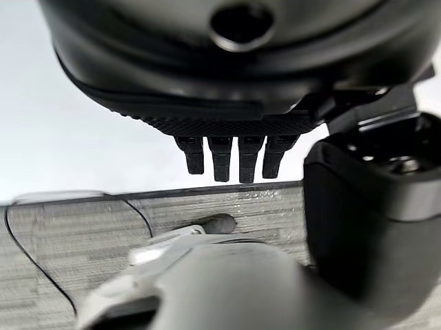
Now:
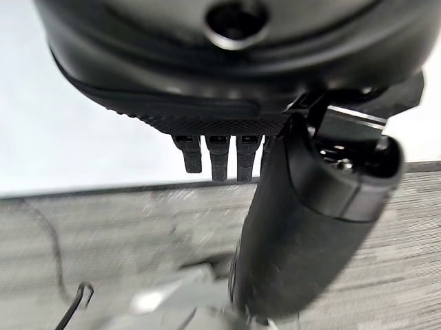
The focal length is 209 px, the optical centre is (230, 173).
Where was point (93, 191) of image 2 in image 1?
[192, 195]
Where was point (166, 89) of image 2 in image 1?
on the gripper
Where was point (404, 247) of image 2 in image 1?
out of view
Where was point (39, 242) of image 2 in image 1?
[147, 242]
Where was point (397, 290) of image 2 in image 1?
out of view
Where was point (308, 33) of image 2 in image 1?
on the gripper
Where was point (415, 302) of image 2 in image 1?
out of view
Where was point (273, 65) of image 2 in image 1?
on the gripper
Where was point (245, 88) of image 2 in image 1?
on the gripper
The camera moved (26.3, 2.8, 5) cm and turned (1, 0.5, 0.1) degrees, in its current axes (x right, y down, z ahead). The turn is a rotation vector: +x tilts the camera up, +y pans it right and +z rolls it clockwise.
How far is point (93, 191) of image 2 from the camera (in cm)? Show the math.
In image 1: (192, 195)
Lens distortion: small
Without the rotation = (192, 195) rotated by (-1, -0.5, -0.1) degrees = (190, 199)
Parallax in x = 190 - 93 = 97 px
Pixels from centre = 190 - 230 = -40 px
Depth = (focal length × move right - pixels from centre × move ahead) / parallax = (209 × 26.3 - (-40) × 5) / 97 = (5496.7 - (-200)) / 97 = 5696.7 / 97 = 58.7 cm
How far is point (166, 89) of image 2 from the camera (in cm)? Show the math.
In image 1: it moves with the camera, so can't triangulate
Depth by eye ≈ 6.1 cm
